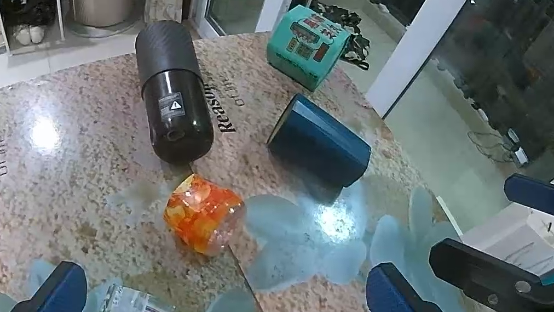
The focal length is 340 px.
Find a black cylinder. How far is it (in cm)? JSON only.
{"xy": [179, 120], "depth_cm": 33.8}
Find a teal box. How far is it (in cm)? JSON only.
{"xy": [304, 48], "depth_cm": 44.5}
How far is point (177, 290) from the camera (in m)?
0.313
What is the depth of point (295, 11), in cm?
45.0
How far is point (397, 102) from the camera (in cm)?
86.4
